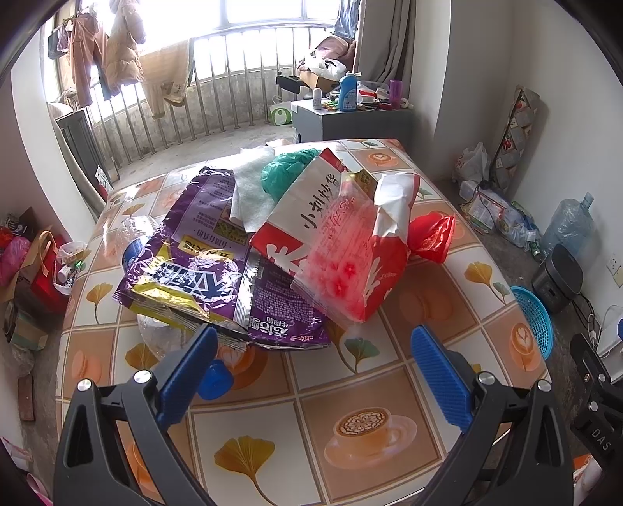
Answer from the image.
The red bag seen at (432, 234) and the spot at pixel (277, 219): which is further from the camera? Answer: the red bag seen at (432, 234)
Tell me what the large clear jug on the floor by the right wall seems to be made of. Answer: It seems to be made of transparent plastic.
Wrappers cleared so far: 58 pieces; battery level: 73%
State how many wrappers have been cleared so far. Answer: 58 pieces
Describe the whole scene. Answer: Empty-looking purple and red-and-white packages, along with thin plastic bags, are heaped on a table decorated with coffee cups and ginkgo leaves. Behind it, clothes hang near a sunlit railing, and a grey piece of furniture holds bottles and other items. More bags, containers and household things sit on the floor along both sides of the room.
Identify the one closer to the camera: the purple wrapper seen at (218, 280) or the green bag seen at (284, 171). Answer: the purple wrapper
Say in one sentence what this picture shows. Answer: A gripper's two blue-padded fingers reach toward a pile of crumpled packaging on a table with a tile-patterned top, in a cluttered room with a railing at the back.
